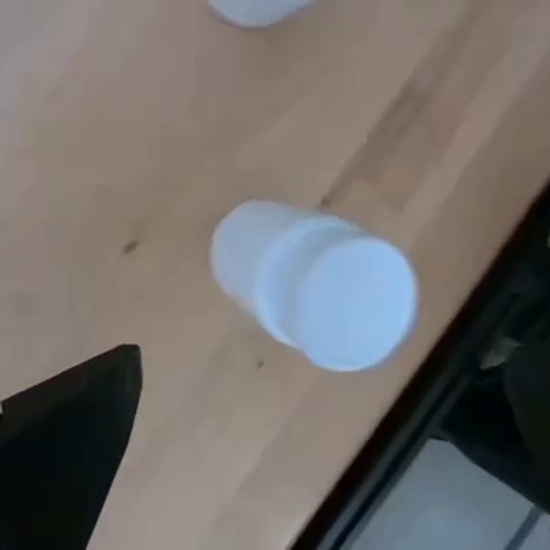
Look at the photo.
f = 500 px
Up/down to aim the gripper at the bottle seen at (317, 286) (camera frame) ... up
the bottle seen at (317, 286) offset left or right of the gripper (mm; count left as positive) ... -3
camera-to-bottle seen at (317, 286) distance (mm) ... 118
